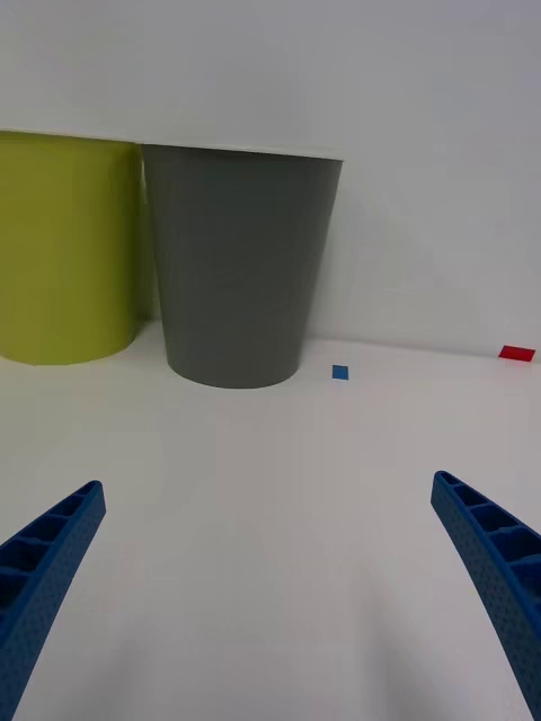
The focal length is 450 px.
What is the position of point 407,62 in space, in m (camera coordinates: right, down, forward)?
(0.153, -0.327, 0.474)

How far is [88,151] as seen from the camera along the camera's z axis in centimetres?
39.3

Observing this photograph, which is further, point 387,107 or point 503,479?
point 387,107

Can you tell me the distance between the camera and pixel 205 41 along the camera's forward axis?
48.1cm

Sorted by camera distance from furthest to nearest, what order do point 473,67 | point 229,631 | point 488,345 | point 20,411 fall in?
point 488,345
point 473,67
point 20,411
point 229,631

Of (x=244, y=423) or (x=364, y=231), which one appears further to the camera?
(x=364, y=231)

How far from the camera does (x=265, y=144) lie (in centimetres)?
52.3

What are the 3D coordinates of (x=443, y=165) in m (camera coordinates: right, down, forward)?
(0.209, -0.234, 0.517)

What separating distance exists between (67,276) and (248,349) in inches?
7.72

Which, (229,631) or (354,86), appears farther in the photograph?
(354,86)

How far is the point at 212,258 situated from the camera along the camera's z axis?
399mm

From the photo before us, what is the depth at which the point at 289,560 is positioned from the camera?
0.272 m

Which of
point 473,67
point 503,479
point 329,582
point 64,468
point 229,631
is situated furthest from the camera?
point 473,67

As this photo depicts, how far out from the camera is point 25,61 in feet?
1.648

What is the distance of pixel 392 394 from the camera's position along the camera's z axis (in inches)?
19.26

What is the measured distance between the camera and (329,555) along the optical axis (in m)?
0.278

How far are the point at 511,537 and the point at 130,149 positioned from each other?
0.452 m

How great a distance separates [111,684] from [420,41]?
0.605m

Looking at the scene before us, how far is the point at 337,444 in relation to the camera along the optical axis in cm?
39.2

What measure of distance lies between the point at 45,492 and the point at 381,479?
25.0cm

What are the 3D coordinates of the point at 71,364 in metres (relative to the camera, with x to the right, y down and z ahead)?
(-0.215, 0.001, 0.488)

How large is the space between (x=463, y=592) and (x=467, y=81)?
1.656 ft

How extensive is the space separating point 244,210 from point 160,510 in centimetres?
24.7
